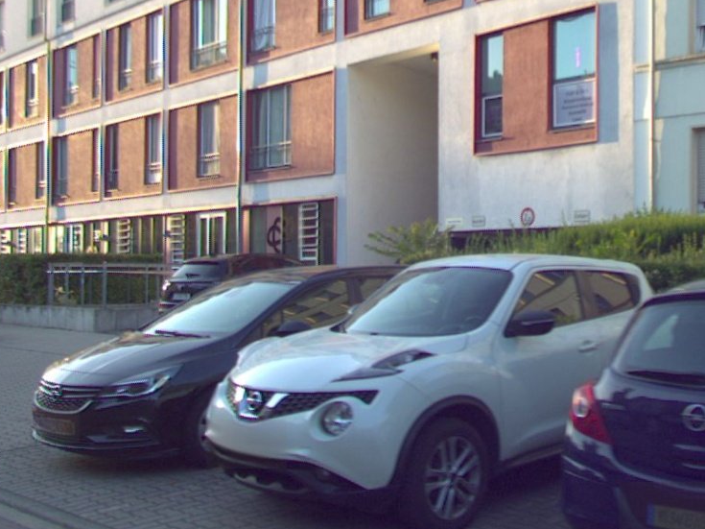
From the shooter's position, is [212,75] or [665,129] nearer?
[665,129]

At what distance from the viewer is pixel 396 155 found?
27631 millimetres

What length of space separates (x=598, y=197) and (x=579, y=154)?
1029 millimetres

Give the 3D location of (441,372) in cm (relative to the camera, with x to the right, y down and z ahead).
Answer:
(51, 59, 542)

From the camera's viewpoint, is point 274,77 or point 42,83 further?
point 42,83

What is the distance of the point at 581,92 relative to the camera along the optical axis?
1981 cm

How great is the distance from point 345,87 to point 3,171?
975 inches

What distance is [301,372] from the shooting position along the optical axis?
5.54 meters

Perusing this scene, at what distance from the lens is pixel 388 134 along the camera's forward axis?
89.8 ft

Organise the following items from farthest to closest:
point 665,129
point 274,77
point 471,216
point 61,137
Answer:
point 61,137 > point 274,77 > point 471,216 > point 665,129

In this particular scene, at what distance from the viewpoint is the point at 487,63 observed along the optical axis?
73.3 feet

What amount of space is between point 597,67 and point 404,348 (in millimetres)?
15148

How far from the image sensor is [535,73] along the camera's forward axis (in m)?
20.6

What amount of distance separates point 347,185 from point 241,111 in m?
5.65

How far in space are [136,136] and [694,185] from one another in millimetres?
22773

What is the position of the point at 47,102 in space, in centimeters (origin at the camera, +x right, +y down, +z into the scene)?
(-1243, -653, 4127)

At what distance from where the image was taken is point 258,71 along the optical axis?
96.0ft

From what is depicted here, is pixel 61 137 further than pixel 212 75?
Yes

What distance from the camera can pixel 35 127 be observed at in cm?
4241

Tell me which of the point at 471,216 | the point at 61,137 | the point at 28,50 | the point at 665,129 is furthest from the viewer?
the point at 28,50

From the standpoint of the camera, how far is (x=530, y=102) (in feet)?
68.2

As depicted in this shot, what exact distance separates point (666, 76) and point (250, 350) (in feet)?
46.5

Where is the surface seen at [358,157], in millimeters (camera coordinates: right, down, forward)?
(216, -2844, 26310)
